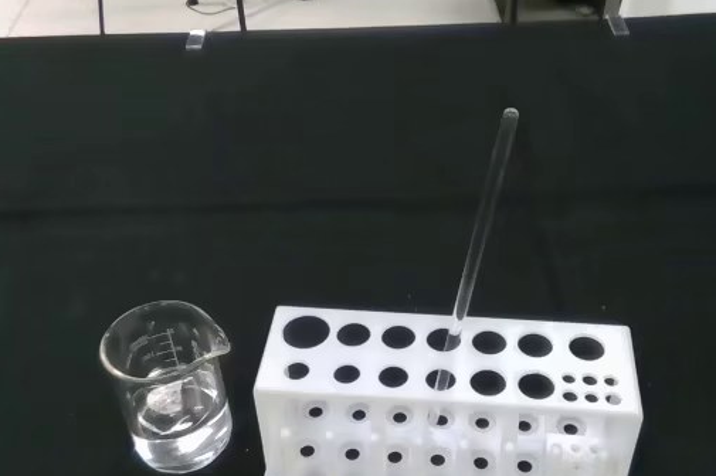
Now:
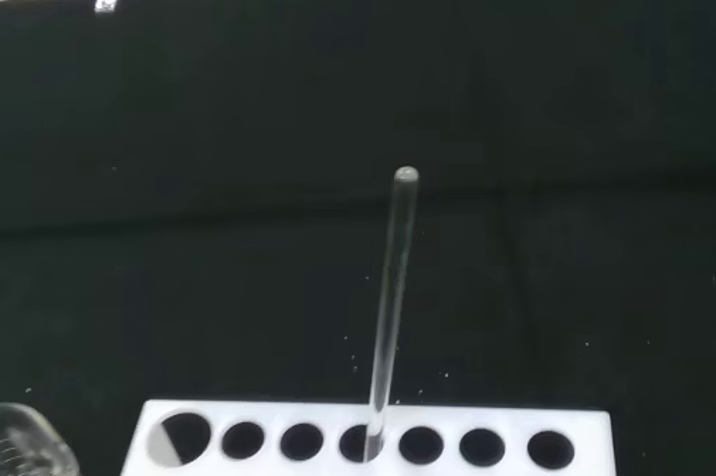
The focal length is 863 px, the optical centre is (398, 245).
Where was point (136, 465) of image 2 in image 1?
[275, 346]
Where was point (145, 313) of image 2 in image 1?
[245, 272]
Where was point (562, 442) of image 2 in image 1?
[594, 344]
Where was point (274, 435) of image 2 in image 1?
[377, 332]
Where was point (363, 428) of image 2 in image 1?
[445, 331]
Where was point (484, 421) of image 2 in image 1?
[535, 329]
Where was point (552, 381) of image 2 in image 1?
hidden
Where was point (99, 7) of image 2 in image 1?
[189, 44]
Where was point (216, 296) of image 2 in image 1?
[303, 262]
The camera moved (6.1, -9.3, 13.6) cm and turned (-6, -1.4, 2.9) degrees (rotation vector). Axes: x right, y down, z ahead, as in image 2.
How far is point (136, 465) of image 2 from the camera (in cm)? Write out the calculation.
Same point in image 1: (275, 346)
Lens distortion: small
With the camera's turn undone = (275, 346) rotated by (6, 1.4, -2.9) degrees = (300, 261)
Shift in y = 261 - 465 = -204 px
Pixels from centre = 261 - 245 = 16 px
Depth = (focal length * move down - pixels from centre * move ahead) / shift = (863 * (-9.3) - 16 * 13.6) / (-204) = (-8025.9 - 217.6) / (-204) = -8243.5 / (-204) = 40.4 cm
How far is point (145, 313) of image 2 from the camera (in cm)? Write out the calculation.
Same point in image 1: (245, 272)
Lens distortion: small
With the camera's turn undone = (245, 272) rotated by (6, 1.4, -2.9) degrees = (266, 189)
Shift in y = 189 - 313 = -124 px
Pixels from centre = 189 - 245 = -56 px
Depth = (focal length * move down - pixels from centre * move ahead) / shift = (863 * (-9.3) - (-56) * 13.6) / (-124) = (-8025.9 - (-761.6)) / (-124) = -7264.3 / (-124) = 58.6 cm
